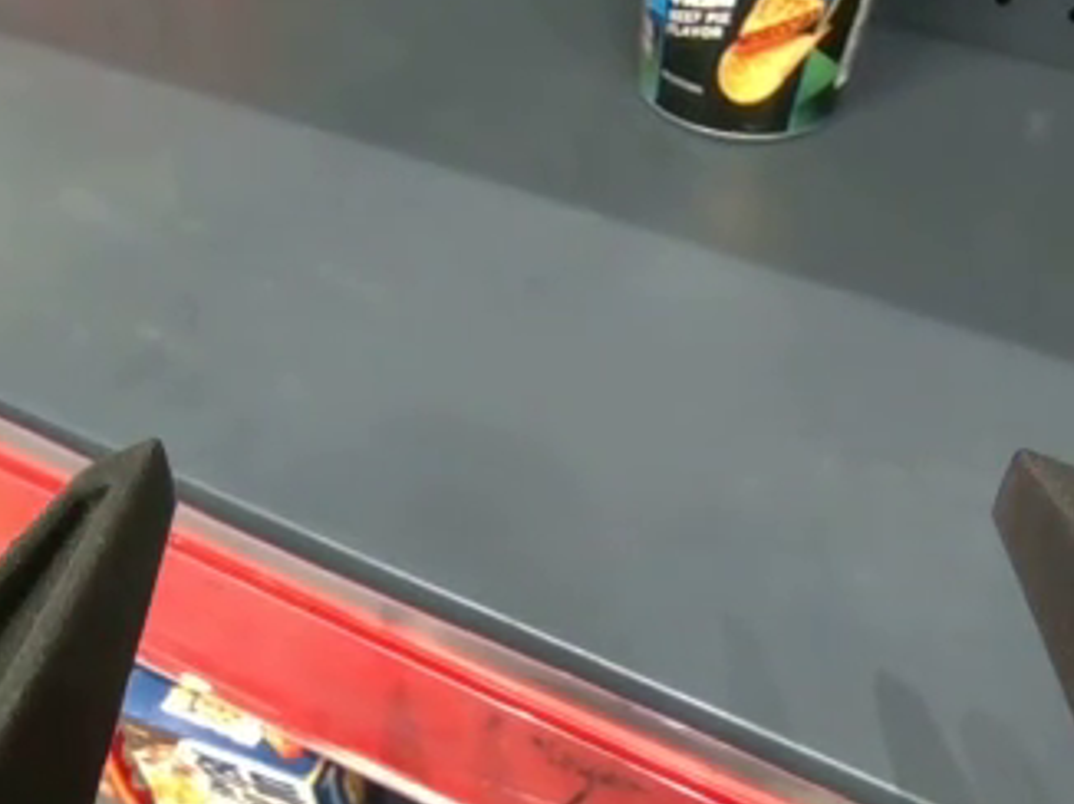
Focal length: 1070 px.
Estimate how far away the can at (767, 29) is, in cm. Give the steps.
True size ≈ 6.8 cm
Edges: (644, 29), (858, 29)
Apparent size = 858 - 644 = 214 px
Distance = focal length * true size / apparent size = 1070 * 6.8 / 214 = 34.0 cm
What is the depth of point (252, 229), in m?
0.333
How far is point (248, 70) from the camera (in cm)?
38.6
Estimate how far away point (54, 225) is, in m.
0.330
